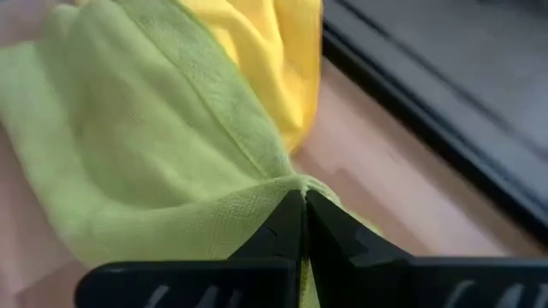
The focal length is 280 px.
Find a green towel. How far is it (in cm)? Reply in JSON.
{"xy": [163, 175], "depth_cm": 16.8}
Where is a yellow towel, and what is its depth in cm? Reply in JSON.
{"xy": [267, 30], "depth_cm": 20.9}
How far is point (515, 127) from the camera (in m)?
0.258
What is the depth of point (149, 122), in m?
0.180
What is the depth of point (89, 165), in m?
0.185
